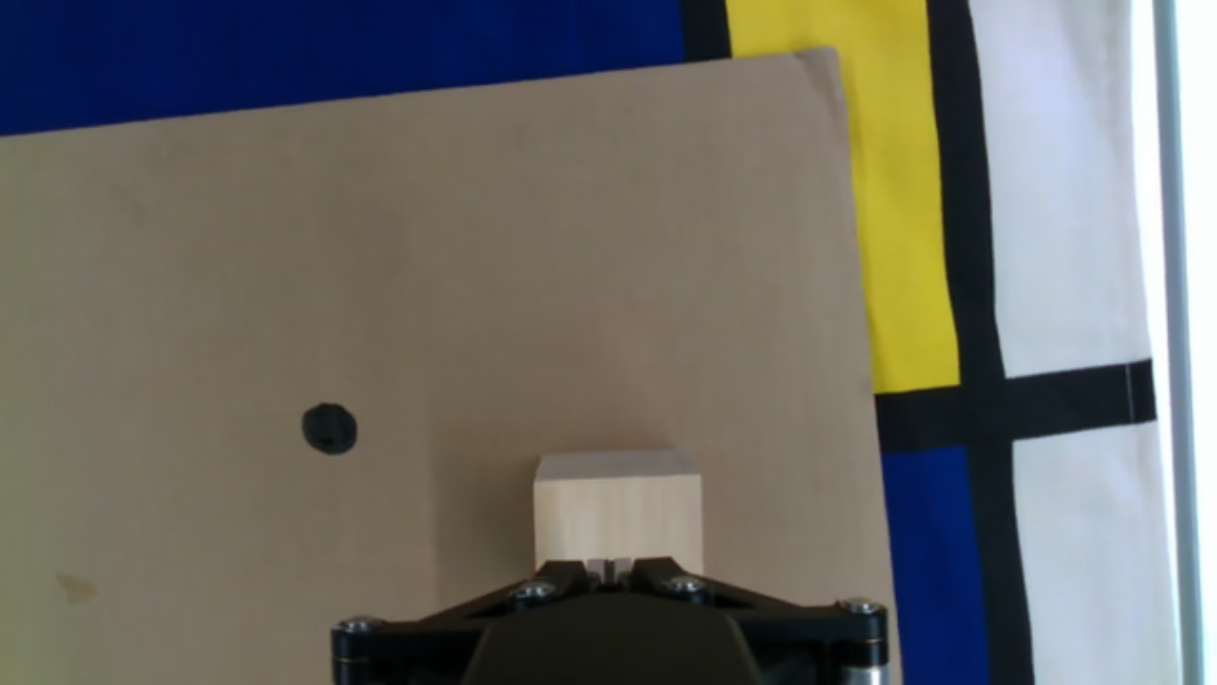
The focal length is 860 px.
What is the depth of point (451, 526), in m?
0.36
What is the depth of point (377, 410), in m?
0.36
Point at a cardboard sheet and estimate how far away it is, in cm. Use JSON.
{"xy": [521, 265], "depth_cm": 36.0}
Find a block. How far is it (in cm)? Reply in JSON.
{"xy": [615, 497], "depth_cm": 30.1}
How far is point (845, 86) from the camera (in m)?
0.37
